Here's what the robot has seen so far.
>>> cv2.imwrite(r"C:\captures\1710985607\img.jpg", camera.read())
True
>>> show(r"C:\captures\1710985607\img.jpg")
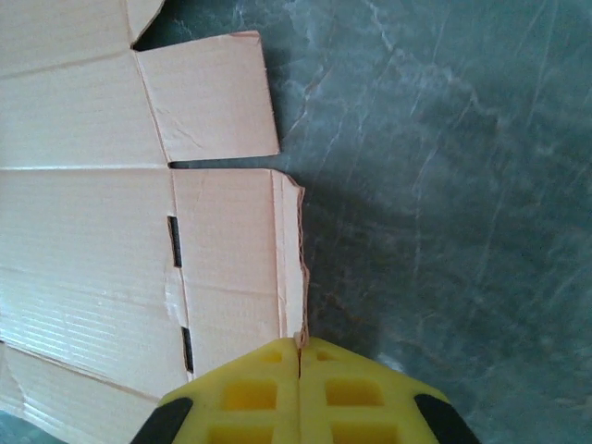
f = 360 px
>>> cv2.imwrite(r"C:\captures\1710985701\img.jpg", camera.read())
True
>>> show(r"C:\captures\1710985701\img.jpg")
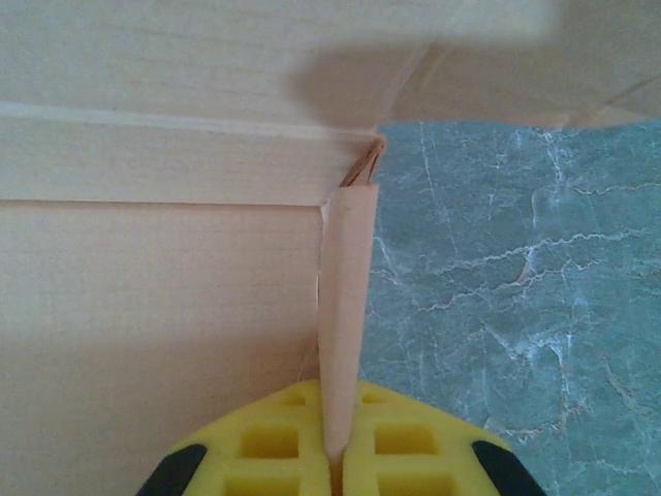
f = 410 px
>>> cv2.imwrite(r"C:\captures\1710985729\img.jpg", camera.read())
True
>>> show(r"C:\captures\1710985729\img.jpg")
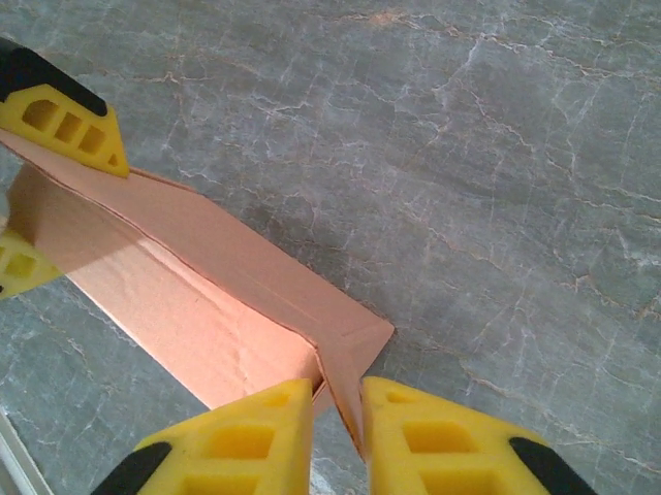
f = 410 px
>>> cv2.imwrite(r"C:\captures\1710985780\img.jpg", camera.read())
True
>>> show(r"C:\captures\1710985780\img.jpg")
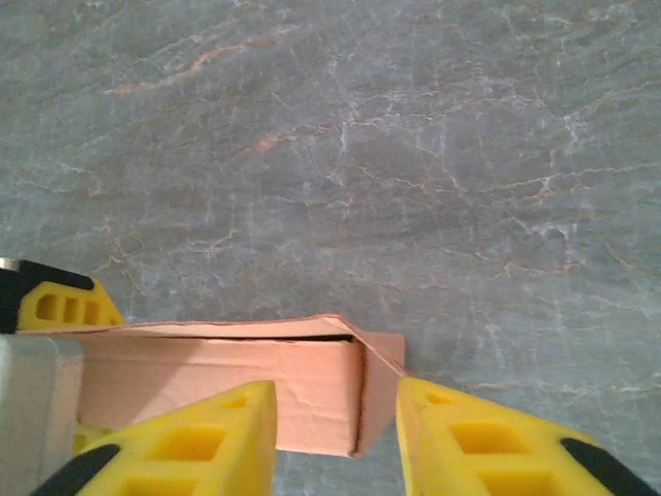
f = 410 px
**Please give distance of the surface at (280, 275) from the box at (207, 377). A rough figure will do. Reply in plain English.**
The box at (207, 377) lies at a distance from the surface at (280, 275) of about 0.13 m.

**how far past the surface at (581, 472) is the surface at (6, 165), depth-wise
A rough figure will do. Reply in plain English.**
How much farther the surface at (6, 165) is than the surface at (581, 472) from the camera: 0.32 m.

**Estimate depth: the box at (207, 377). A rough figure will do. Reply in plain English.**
The camera is separated from the box at (207, 377) by 0.15 m.

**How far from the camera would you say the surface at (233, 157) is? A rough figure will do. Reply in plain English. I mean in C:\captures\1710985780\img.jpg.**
The surface at (233, 157) is at a depth of 0.31 m.

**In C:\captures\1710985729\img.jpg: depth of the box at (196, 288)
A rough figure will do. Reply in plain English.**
Seen from the camera, the box at (196, 288) lies at a depth of 0.13 m.

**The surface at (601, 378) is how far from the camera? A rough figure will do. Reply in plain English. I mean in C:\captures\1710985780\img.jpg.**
The camera sees the surface at (601, 378) at a depth of 0.21 m.

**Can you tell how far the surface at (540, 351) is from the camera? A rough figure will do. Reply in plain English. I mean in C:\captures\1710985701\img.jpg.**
The surface at (540, 351) sits 0.13 m from the camera.

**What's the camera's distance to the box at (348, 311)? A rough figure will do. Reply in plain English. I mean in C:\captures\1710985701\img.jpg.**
From the lens, the box at (348, 311) is about 0.07 m away.

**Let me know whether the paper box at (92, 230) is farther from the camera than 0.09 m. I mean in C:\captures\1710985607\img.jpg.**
Yes

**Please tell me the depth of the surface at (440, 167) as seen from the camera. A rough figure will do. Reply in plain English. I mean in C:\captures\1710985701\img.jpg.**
Along the camera's viewing axis, the surface at (440, 167) is 0.13 m out.

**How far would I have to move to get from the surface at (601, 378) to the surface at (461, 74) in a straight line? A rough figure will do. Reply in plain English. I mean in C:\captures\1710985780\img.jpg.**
The Euclidean distance from the surface at (601, 378) to the surface at (461, 74) measures 0.21 m.

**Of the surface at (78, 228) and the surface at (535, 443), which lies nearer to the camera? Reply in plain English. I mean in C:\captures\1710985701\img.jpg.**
Of the surface at (78, 228) and the surface at (535, 443), the one in front from the camera's view is the surface at (78, 228).

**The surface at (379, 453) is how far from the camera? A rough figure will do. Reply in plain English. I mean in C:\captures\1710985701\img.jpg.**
In camera coordinates, the surface at (379, 453) has a depth of 0.07 m.

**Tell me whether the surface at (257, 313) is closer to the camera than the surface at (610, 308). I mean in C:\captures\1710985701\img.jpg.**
Yes

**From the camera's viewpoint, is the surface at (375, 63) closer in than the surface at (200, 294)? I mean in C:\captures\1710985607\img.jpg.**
Yes

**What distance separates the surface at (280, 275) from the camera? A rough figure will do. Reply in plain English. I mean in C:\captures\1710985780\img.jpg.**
The surface at (280, 275) is at a depth of 0.27 m.

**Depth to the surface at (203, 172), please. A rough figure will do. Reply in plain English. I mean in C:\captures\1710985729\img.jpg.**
The surface at (203, 172) has a depth from the camera of 0.26 m.

